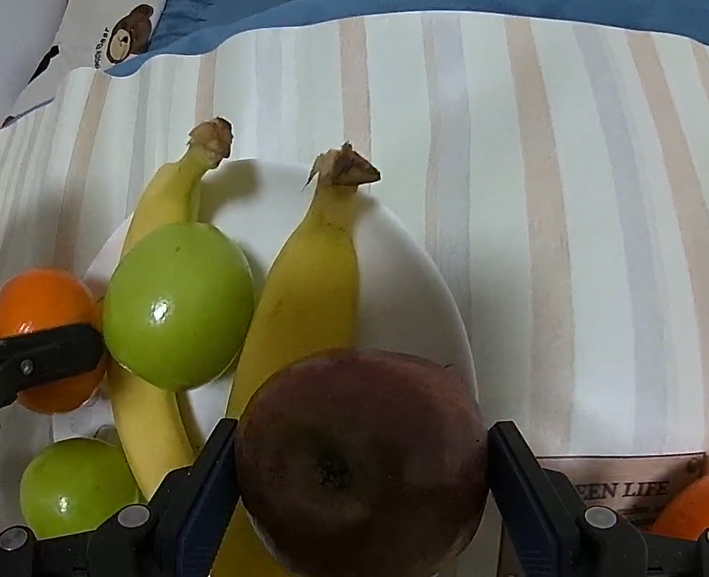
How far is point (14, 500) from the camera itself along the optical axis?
169mm

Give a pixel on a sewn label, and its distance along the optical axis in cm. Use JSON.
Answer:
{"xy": [607, 492], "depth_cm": 9.5}

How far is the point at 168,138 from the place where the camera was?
181mm

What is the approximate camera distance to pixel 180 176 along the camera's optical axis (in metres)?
0.140

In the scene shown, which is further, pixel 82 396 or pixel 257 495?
pixel 82 396

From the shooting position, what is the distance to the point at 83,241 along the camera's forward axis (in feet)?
0.617

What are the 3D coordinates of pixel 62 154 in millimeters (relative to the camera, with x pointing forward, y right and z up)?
(194, -158, 74)

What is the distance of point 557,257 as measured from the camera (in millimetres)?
123

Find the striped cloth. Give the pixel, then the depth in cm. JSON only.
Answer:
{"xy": [657, 256], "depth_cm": 11.2}

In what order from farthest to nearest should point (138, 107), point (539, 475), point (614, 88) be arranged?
point (138, 107)
point (614, 88)
point (539, 475)

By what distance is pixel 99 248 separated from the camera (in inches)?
7.27

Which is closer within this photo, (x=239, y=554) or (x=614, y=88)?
(x=239, y=554)

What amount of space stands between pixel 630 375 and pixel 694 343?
0.024 meters

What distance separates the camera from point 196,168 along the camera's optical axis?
0.137 meters

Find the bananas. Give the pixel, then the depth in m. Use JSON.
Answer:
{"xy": [310, 283], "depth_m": 0.130}

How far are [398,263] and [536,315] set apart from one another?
44mm

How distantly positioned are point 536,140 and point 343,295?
84 millimetres

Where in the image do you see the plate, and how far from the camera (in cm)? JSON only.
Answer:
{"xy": [411, 269], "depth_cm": 13.3}

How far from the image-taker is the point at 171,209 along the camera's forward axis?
14.2 centimetres

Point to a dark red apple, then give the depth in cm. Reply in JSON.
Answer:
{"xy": [362, 463], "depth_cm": 8.1}

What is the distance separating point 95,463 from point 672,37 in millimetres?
292

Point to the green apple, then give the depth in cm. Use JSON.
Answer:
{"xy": [177, 305], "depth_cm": 12.2}

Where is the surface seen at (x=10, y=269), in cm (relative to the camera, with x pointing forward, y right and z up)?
(19.8, -19.8, 1.3)
